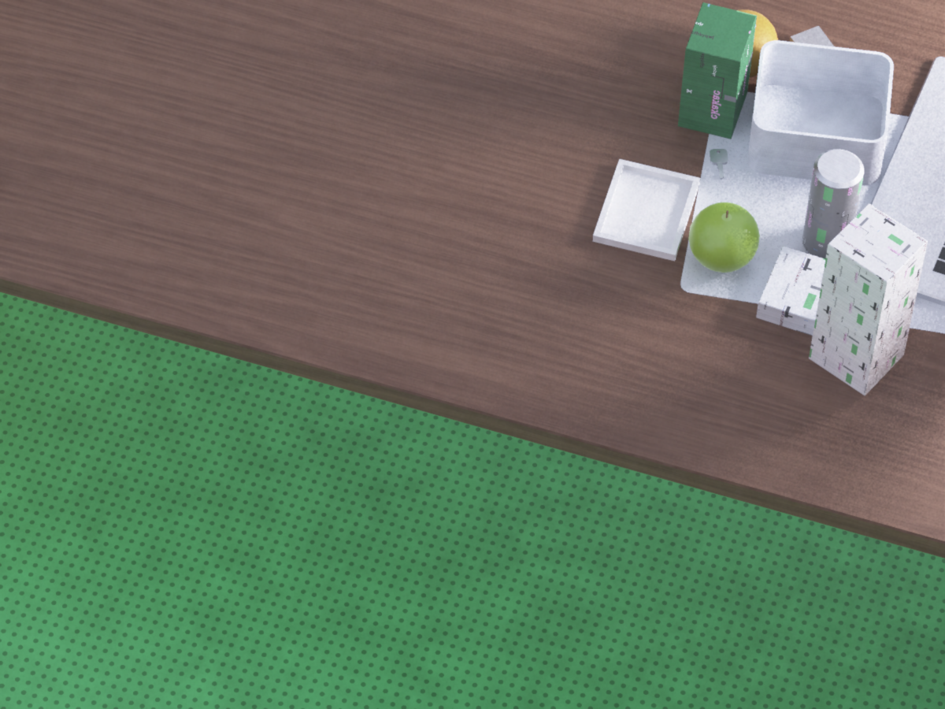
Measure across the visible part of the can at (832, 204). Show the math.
True size ≈ 5.2 cm
Opposite edges: (808, 200), (856, 208)
Size in pixels = √((856 - 808)² + (208 - 200)²) = 49 px
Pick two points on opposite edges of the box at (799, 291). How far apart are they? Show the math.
True size ≈ 5.7 cm
Opposite edges: (767, 281), (818, 297)
Size in pixels = √((818 - 767)² + (297 - 281)²) = 53 px
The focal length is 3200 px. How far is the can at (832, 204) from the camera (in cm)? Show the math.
Distance from the camera = focal length × true size / size in pixels = 3200 × 5.2 / 49 = 339.6 cm
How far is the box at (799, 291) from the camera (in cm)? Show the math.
Distance from the camera = focal length × true size / size in pixels = 3200 × 5.7 / 53 = 344.2 cm
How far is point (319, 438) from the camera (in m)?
4.155
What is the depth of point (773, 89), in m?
3.598
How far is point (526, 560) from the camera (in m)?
4.051
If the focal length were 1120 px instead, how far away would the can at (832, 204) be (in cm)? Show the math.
Distance from the camera = focal length × true size / size in pixels = 1120 × 5.2 / 49 = 118.9 cm
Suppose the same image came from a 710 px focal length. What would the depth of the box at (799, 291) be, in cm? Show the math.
Distance from the camera = focal length × true size / size in pixels = 710 × 5.7 / 53 = 76.4 cm
